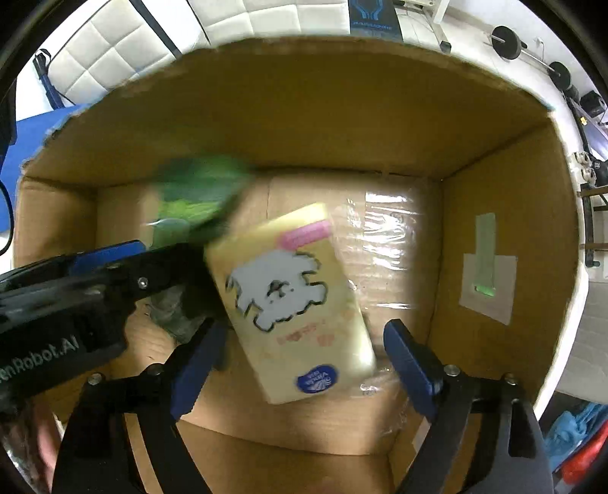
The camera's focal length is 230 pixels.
Camera distance of the yellow tissue pack located at (x=292, y=303) (centimeters)? Format: JSON -> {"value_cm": 11.5}
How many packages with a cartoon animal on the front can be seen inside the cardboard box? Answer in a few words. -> Just one.
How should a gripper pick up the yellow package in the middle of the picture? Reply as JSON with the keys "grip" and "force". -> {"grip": "close the fingers on its two long sides", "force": "gentle, so the package is not crushed"}
Can the hand, opened 10 cm, get around the yellow tissue pack located at (x=292, y=303)? Format: JSON -> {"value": true}
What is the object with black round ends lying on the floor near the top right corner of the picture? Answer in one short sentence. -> It is a barbell with black weights.
